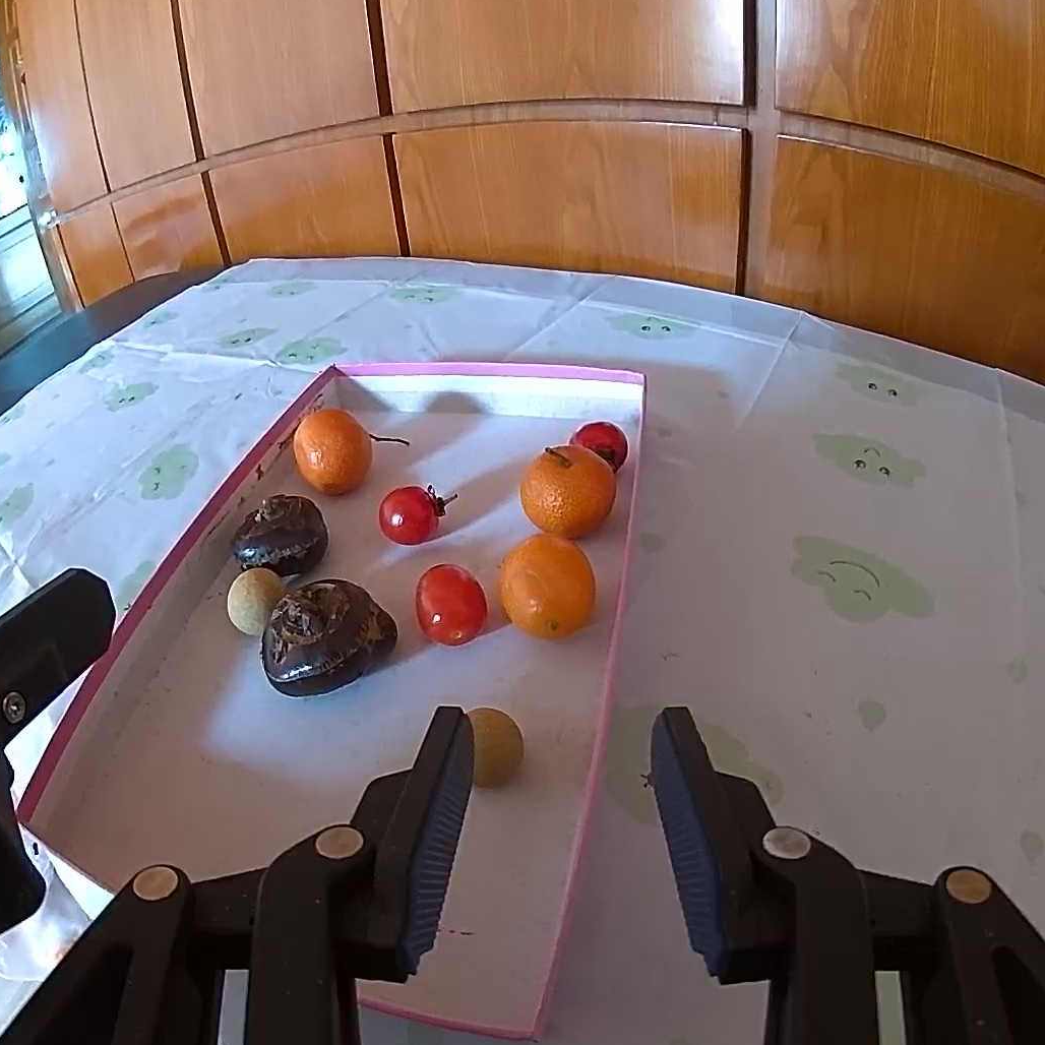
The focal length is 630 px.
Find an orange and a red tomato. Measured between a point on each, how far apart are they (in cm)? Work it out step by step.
Orange: at (549, 588), depth ≈ 21.4 cm
Red tomato: at (452, 607), depth ≈ 21.7 cm
Difference in the image plane ≈ 3.5 cm
Depth difference = 21.7 - 21.4 = 0.3 cm
Straight-line distance = √(difference in the image plane² + depth difference²) = √(3.5² + 0.3²) = 3.5 cm
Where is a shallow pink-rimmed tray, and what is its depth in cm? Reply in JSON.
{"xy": [176, 758], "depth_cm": 19.2}
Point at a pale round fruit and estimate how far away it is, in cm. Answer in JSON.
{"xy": [255, 593], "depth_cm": 22.1}
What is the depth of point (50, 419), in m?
0.442
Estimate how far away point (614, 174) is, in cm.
47.1
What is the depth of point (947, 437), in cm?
32.7
